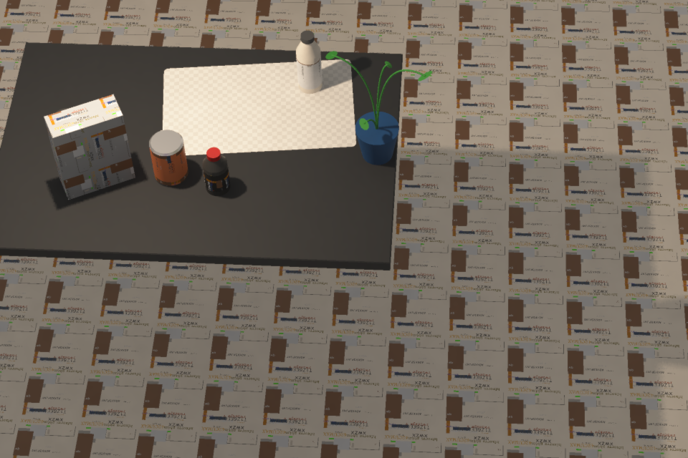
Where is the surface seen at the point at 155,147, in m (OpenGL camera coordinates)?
(-0.401, 0.175, -3.562)

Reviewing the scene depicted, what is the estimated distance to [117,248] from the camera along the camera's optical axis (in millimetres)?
3540

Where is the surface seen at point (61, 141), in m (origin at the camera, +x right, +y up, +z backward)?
(-0.585, 0.182, -3.473)

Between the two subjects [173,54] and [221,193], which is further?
[173,54]

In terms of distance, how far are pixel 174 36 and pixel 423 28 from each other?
0.748 meters

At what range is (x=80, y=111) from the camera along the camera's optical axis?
11.468 feet

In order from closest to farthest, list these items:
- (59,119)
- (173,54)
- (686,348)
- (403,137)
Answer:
(59,119) → (173,54) → (686,348) → (403,137)

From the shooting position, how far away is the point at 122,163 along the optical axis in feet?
11.817

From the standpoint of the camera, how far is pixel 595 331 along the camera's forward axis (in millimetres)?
4361

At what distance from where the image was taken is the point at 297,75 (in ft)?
12.362

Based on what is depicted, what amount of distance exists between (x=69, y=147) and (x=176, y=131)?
1.027ft

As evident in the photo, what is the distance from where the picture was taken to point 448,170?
15.407ft

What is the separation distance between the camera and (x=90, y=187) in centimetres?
362.0

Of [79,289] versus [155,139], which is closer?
[155,139]

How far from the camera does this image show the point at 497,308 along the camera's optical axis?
14.475 ft

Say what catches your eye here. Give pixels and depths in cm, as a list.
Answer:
- box (90,146): 352.0 cm
- can (168,157): 355.7 cm

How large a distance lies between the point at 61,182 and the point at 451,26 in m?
1.753

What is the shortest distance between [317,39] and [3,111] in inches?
37.45
